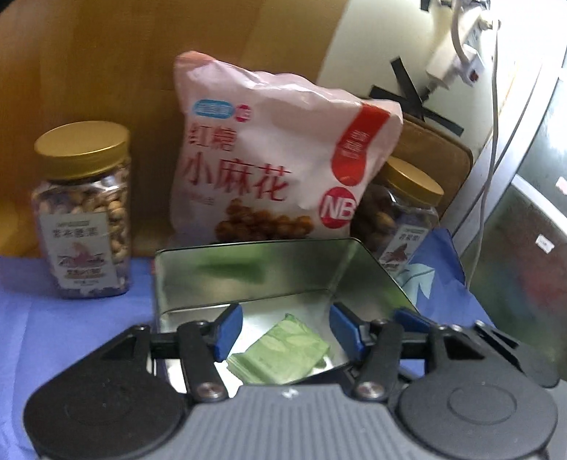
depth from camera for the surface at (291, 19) 21 cm
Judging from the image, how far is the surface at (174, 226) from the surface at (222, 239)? 6 cm
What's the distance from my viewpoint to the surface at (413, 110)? 32 cm
